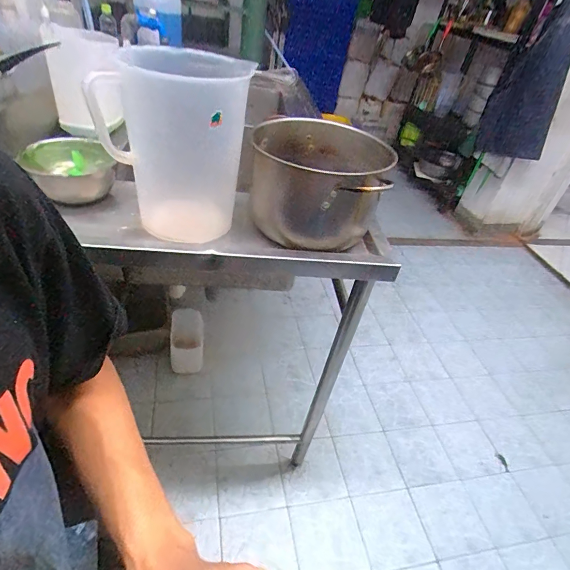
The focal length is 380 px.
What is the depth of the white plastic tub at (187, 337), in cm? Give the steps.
Edges: (187, 308), (187, 374)
Real size ≈ 25.0 cm
Size in the image = 374 − 308 = 66 px
Distance from the camera = focal length × real size / size in the image = 380 × 25.0 / 66 = 143.9 cm
